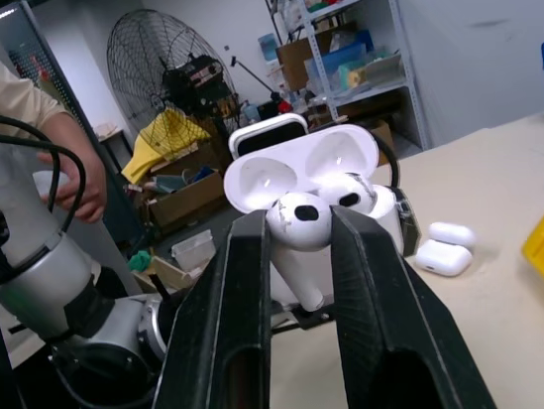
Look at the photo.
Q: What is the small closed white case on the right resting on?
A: The small white case is resting on the pale tabletop.
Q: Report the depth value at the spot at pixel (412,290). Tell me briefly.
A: Its depth is about 2.6 inches.
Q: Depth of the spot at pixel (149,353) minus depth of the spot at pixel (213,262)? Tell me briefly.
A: Close to 9.6 inches.
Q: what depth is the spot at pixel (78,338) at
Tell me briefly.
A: 11.8 inches or so.
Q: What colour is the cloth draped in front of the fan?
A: Yellow
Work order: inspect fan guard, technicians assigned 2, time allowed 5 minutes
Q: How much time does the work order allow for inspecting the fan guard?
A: The work order allows 5 minutes.
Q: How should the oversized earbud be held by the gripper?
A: Gently but securely, without squeezing hard
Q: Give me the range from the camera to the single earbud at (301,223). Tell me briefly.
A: 3.7 inches, roughly.
